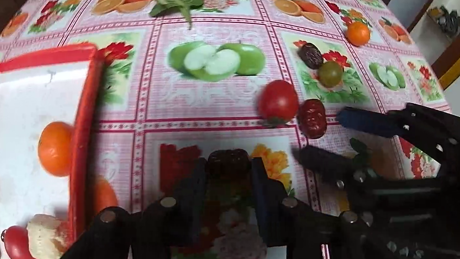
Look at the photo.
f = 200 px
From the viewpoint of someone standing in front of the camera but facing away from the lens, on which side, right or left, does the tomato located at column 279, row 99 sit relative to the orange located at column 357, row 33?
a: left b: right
a
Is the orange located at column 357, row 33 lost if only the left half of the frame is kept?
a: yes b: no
a
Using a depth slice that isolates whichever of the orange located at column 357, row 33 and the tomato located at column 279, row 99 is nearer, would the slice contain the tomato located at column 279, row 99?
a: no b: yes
b
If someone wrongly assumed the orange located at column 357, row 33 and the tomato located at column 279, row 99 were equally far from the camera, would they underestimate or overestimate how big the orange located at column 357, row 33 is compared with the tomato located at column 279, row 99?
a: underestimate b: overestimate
a
